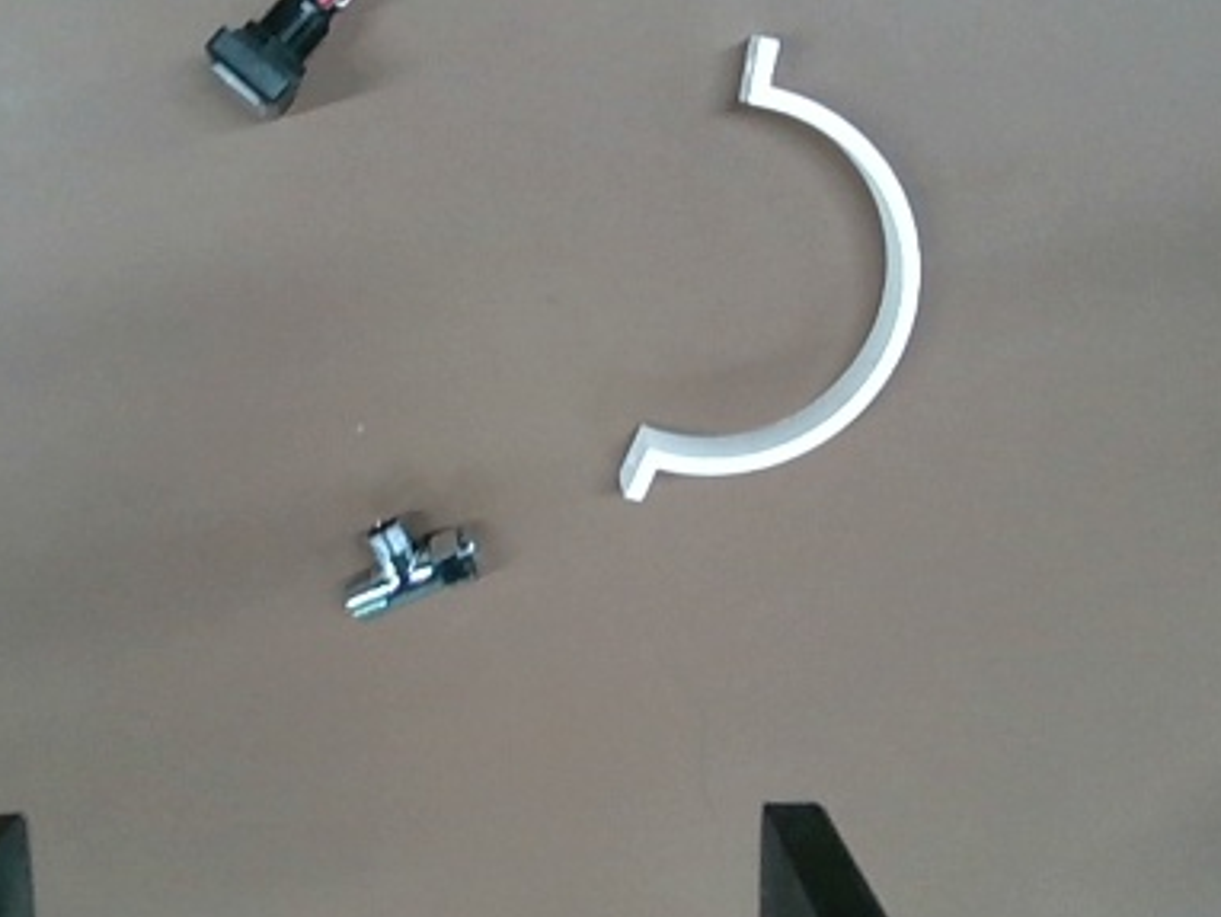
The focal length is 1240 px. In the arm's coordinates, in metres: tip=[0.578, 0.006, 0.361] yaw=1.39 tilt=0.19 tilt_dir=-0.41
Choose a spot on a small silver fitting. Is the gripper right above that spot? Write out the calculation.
Small silver fitting: pixel (410, 563)
Going straight down, the gripper lands at: (492, 278)
Error right in the image ≈ -0.037 m
Error up in the image ≈ -0.121 m
Image right, in the arm's axes = (cos(yaw), sin(yaw)) = (cos(1.39), sin(1.39)) = (0.180, 0.984)
Image up, in the arm's axes = (-sin(yaw), cos(yaw)) = (-0.984, 0.180)
Move = error right × image right + error up × image up = -0.037 × (0.180, 0.984) + (-0.121) × (-0.984, 0.180) = (0.112, -0.058) m
Goal = tip + move = (0.578, 0.006) + (0.112, -0.058) = (0.690, -0.052) m
Distance to move = √(0.112² + (-0.058)²) = 0.126 m
Lined up (within 0.02 m)? 0.126 ≥ 0.02, so no
